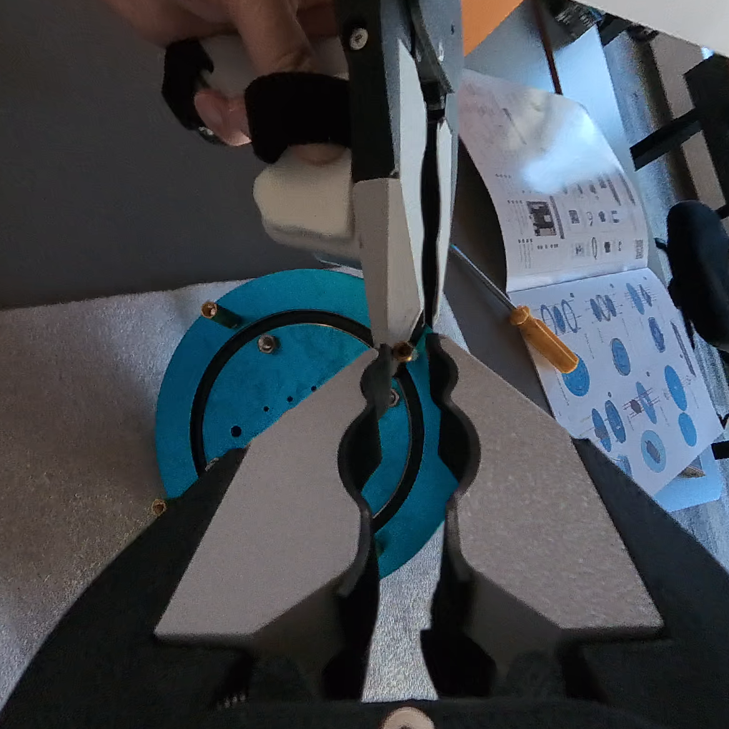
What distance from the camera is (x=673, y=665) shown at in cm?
5.5

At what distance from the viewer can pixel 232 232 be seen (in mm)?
268

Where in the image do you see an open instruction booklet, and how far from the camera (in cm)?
(594, 278), 48.2 cm

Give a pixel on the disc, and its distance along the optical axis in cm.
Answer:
(263,395), 19.3 cm

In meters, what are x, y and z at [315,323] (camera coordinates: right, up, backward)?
(-0.017, 0.014, -0.190)

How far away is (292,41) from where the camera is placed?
0.550 feet

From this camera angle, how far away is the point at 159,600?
70 millimetres

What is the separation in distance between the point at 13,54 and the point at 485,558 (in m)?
0.280

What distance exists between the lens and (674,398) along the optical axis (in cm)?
49.3

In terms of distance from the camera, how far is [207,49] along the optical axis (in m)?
0.205

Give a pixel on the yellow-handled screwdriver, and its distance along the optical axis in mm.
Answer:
(543, 337), 381 mm

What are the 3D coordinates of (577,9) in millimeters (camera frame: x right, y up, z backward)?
(267, 437, -621)

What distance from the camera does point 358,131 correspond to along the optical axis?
6.10 inches

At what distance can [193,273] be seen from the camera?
24.9 cm

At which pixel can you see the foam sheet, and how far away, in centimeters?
(10, 408), 19.1 centimeters

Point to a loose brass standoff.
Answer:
(157, 507)

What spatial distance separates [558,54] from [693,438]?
18.96 inches
